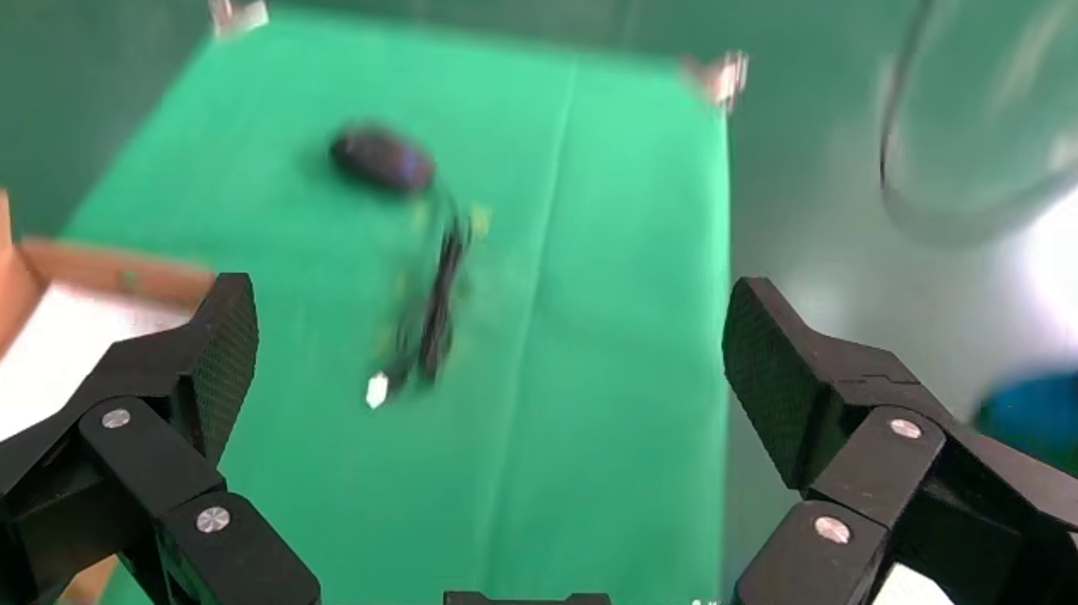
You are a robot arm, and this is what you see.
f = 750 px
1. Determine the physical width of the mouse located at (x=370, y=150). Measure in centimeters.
I'd put it at 4.9 cm.
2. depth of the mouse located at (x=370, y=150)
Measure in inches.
24.6 in, roughly.
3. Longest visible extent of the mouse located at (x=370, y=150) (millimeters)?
That's around 90 mm.
